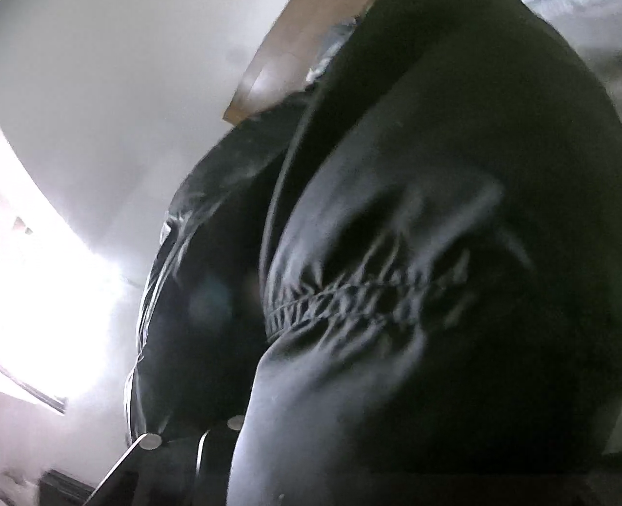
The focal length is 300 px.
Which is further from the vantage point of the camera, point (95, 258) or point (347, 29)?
point (95, 258)

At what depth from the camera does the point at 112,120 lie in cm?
152.8

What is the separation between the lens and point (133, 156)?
169.6 cm

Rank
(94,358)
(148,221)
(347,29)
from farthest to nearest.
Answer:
1. (148,221)
2. (94,358)
3. (347,29)

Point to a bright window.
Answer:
[30,306]

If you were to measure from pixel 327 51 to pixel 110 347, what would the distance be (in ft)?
6.474

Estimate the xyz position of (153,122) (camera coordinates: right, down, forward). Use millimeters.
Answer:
(-1122, -936, 1776)

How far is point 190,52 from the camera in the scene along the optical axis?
1468mm

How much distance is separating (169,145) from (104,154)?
0.479m

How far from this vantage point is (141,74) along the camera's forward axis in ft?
4.999

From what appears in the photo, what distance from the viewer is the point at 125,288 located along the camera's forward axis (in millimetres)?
1572

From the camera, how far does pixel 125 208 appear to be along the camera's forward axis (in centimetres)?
164.8

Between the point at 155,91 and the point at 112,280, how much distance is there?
1299 millimetres

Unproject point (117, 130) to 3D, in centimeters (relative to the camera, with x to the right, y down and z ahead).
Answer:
(-130.2, -84.3, 158.5)

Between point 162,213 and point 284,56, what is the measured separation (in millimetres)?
1204

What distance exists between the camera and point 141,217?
5.582 ft

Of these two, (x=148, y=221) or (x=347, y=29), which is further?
(x=148, y=221)

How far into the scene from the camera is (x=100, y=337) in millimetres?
1425
